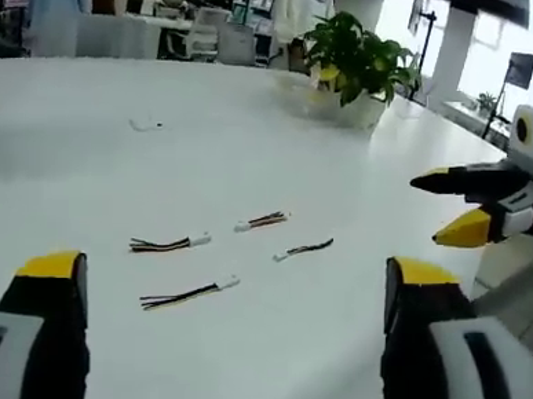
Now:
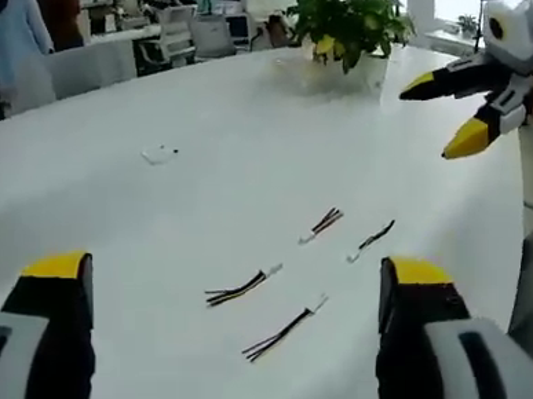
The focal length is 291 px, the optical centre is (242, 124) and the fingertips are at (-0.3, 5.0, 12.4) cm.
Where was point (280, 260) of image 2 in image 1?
[210, 234]
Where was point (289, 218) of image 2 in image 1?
[235, 206]
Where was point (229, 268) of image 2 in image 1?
[161, 228]
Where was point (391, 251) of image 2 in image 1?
[317, 263]
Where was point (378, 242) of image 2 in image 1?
[310, 253]
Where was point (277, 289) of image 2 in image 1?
[196, 258]
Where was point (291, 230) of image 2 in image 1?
[231, 216]
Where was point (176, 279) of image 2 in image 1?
[112, 222]
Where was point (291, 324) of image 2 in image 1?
[194, 291]
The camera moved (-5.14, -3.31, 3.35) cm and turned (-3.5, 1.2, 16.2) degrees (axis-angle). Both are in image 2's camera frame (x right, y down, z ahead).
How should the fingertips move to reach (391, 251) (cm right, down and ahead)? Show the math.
Match in image 1: (317, 263)
Lens distortion: too large to triangulate
Depth ~ 29.3 cm
Right of the camera ~ 18.0 cm
Down from the camera ~ 15.2 cm
Offset = (right, down, depth) - fingertips = (18.0, 15.2, 29.3) - (-0.3, 5.0, 12.4) = (18.3, 10.2, 16.9) cm
Between the fingers? no
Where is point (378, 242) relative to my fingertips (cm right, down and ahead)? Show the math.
Match in image 1: (310, 253)
Lens distortion: too large to triangulate
Depth ~ 30.9 cm
Right of the camera ~ 16.7 cm
Down from the camera ~ 14.6 cm
Offset = (right, down, depth) - fingertips = (16.7, 14.6, 30.9) - (-0.3, 5.0, 12.4) = (17.0, 9.6, 18.5) cm
Between the fingers? no
